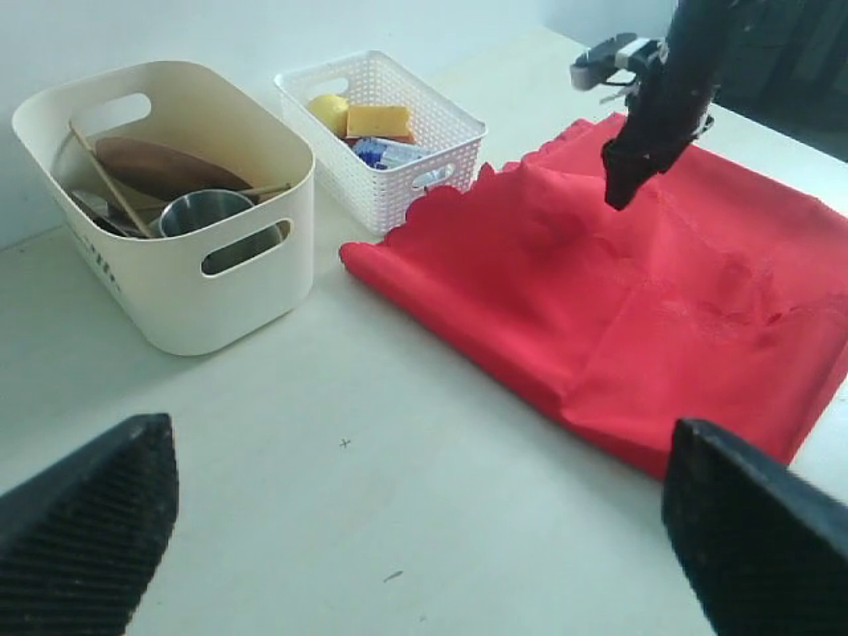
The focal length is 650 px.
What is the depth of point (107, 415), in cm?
50.5
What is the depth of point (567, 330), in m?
0.59
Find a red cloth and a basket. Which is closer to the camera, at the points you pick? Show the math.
Red cloth: pixel (693, 304), depth ~ 62.2 cm
Basket: pixel (190, 312), depth ~ 50.1 cm
Depths: 50.1 < 62.2
Closer to the camera: basket
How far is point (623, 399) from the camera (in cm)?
53.5
